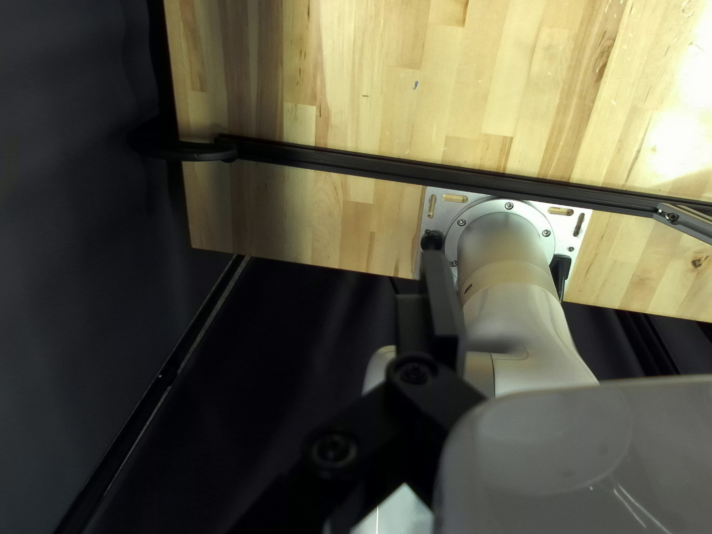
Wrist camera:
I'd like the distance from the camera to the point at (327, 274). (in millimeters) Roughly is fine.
993 mm

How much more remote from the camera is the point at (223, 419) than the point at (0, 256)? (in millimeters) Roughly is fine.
280 mm

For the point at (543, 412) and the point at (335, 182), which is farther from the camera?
the point at (335, 182)

